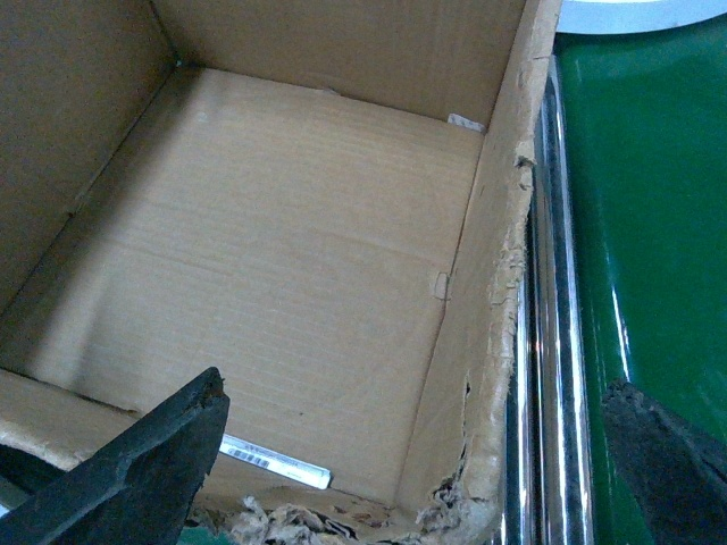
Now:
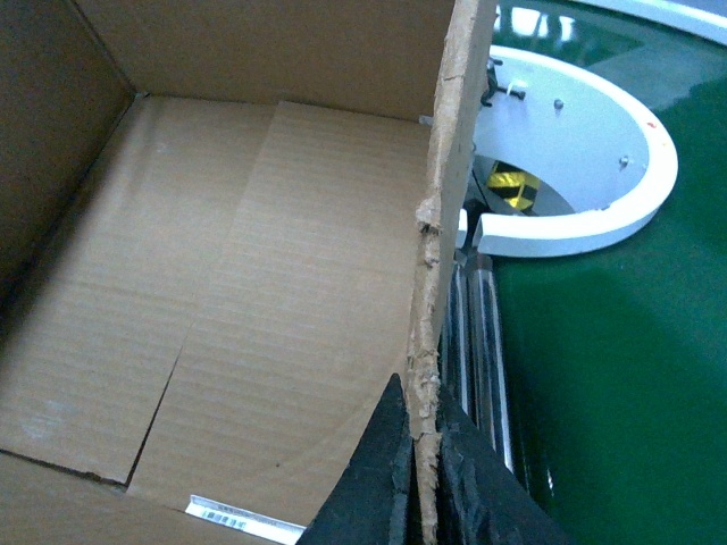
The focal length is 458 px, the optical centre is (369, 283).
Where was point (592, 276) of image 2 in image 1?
[677, 49]
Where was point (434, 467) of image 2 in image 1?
on the gripper
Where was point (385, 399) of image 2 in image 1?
on the gripper
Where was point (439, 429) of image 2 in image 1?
on the gripper
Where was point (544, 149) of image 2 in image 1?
out of view
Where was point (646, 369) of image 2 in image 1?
out of view
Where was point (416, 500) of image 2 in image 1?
on the gripper
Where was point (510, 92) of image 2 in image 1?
out of view
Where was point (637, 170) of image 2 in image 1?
out of view
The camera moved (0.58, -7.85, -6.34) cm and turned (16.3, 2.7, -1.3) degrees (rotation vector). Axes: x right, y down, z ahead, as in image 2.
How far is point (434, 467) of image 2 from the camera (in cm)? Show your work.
Match in image 1: it moves with the camera, so can't triangulate
Depth by eye ≈ 7.7 cm
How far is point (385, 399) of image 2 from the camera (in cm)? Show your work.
Match in image 1: it moves with the camera, so can't triangulate
Depth by eye ≈ 8.3 cm
